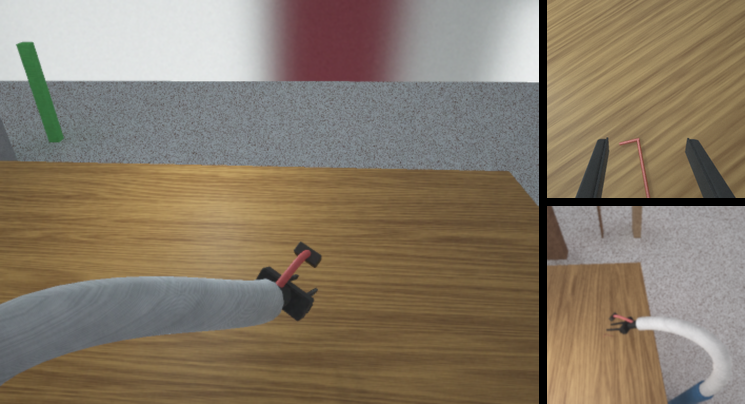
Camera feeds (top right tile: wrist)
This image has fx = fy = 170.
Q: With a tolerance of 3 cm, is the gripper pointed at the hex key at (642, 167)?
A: Nope.
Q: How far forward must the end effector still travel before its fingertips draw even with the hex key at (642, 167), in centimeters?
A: 4.0 cm.
